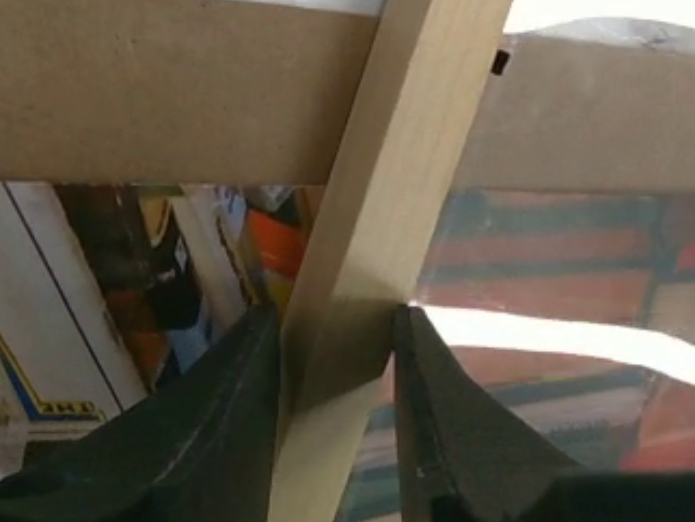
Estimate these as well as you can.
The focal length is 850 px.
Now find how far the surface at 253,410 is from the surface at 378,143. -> 4.9 cm.
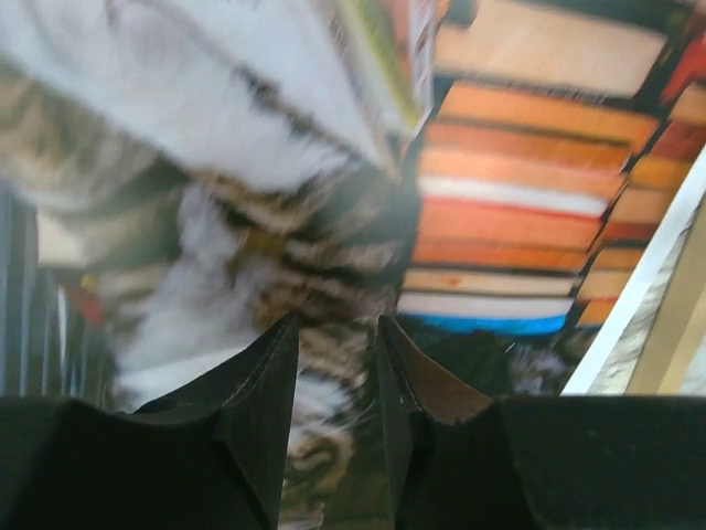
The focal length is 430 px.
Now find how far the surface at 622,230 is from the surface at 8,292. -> 21.5 cm.
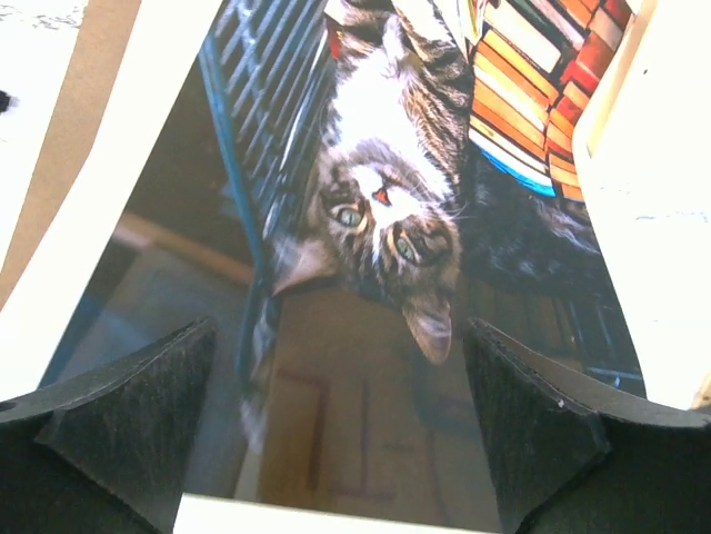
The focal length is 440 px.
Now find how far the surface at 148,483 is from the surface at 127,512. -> 0.9 cm.
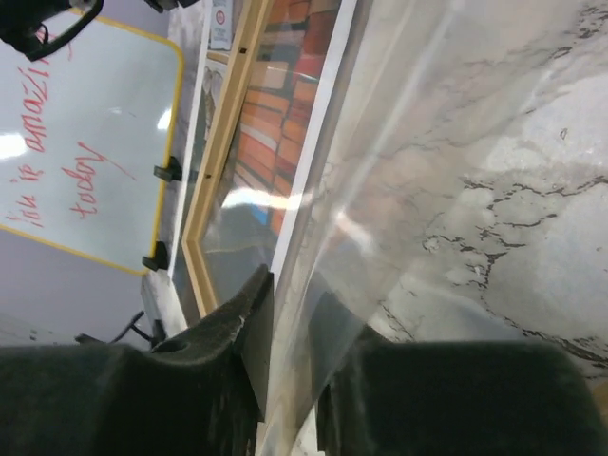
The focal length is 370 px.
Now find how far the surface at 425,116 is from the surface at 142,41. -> 44.1 cm.
